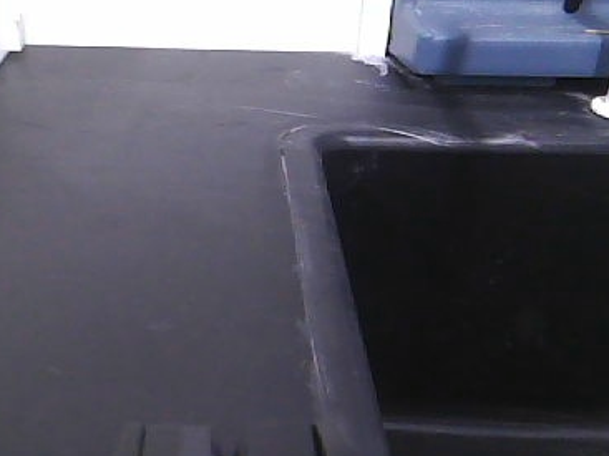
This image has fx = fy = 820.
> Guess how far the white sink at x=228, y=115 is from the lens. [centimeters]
No white sink in view
> how far away is the black sink at x=521, y=310 from the camera in this shot
[centimeters]
69.3
> Tell me how far into the scene the spot at x=78, y=103 sits, measured from the camera. [centimeters]
65.4
